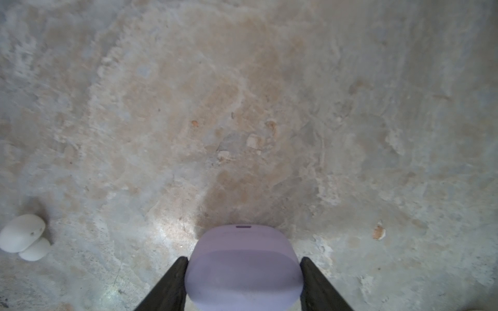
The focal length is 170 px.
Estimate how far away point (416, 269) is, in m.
0.114
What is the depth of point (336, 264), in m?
0.113
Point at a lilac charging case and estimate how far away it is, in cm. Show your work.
Location: (244, 274)
Endpoints: (187, 267), (300, 267)
Size in pixels = 300 - 187 = 113 px
Real size ≈ 5.3 cm
Depth = focal length × real size / size in pixels = 170 × 5.3 / 113 = 8.0 cm
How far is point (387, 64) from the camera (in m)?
0.081
